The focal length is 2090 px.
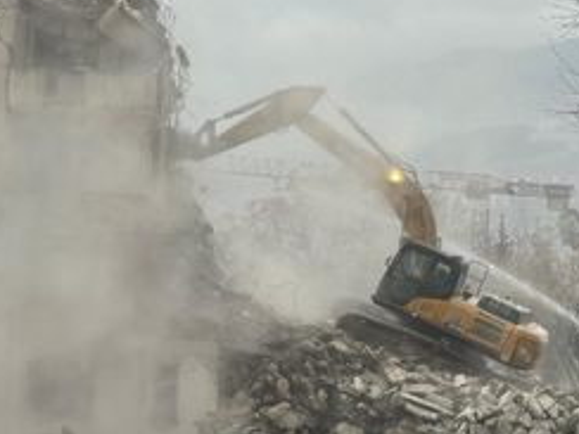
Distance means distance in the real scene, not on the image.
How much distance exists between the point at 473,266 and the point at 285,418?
347 inches

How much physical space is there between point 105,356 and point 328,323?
6115 mm

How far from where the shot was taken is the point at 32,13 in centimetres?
5430

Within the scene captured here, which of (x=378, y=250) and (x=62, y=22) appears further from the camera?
(x=378, y=250)

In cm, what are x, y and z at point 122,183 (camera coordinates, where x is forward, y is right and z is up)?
(5309, -427, 85)

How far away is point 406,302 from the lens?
51.3 meters

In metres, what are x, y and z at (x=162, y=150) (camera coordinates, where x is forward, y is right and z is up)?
(53.96, -3.29, 1.72)

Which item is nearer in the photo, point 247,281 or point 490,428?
point 490,428

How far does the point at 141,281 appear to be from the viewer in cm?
5281

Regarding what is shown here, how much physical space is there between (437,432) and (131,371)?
926 centimetres

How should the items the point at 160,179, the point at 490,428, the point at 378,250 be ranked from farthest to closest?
the point at 378,250 → the point at 160,179 → the point at 490,428

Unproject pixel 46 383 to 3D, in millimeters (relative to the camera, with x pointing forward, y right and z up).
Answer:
(52334, -6111, -4175)

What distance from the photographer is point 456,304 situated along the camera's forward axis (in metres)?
50.9

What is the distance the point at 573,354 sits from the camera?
64194 mm

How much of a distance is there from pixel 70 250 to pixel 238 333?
4.71 m

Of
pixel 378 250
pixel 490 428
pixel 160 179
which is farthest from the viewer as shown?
pixel 378 250

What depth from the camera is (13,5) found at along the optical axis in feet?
176

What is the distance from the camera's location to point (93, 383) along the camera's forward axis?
52.3 meters

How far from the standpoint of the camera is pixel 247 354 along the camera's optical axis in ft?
167

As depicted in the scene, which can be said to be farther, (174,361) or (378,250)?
(378,250)

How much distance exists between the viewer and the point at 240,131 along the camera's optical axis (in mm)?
53834

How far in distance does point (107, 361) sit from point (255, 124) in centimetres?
716

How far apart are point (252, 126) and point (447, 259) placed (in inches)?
257
